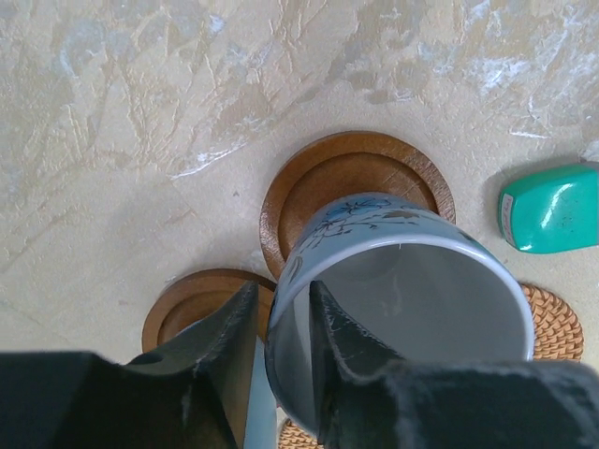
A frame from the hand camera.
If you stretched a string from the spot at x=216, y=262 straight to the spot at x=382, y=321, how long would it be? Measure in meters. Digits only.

0.105

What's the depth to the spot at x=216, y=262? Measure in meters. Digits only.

0.224

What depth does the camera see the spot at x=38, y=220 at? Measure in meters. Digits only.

0.218

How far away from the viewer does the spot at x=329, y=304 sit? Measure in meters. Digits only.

0.115

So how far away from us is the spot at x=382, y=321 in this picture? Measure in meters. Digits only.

0.185

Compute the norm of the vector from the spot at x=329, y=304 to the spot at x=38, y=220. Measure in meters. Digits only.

0.200

